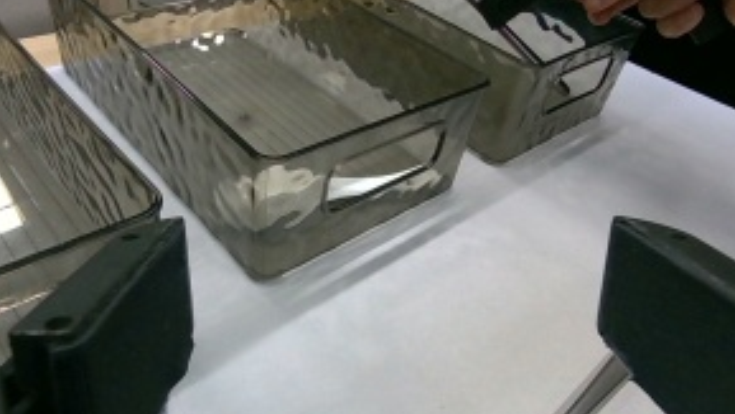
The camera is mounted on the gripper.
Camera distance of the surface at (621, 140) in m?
0.436 meters
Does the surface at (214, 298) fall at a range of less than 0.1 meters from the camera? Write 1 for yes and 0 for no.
0
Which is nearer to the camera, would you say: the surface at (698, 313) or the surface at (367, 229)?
the surface at (698, 313)
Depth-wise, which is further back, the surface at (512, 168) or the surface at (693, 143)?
the surface at (693, 143)
